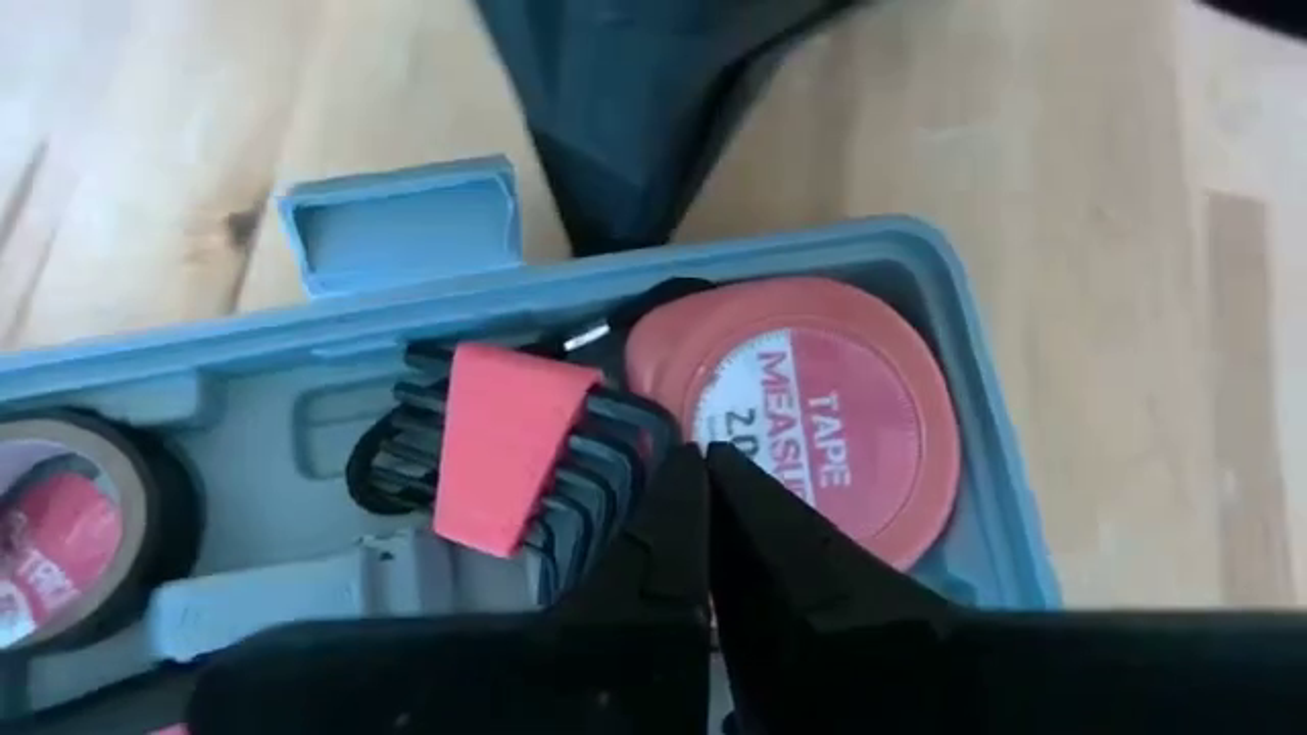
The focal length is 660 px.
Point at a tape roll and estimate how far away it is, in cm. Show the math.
Location: (103, 523)
Opposite edges: (101, 419), (101, 638)
Apparent size = 638 - 419 = 219 px
Real size ≈ 3.7 cm
Distance from the camera = focal length × real size / apparent size = 660 × 3.7 / 219 = 11.2 cm
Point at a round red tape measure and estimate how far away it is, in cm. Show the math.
Location: (783, 360)
Opposite edges: (678, 300), (957, 478)
Apparent size = √((957 - 678)² + (478 - 300)²) = 331 px
Real size ≈ 5.8 cm
Distance from the camera = focal length × real size / apparent size = 660 × 5.8 / 331 = 11.6 cm
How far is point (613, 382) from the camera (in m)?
0.12
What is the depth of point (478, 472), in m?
0.11
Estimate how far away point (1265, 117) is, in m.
0.15
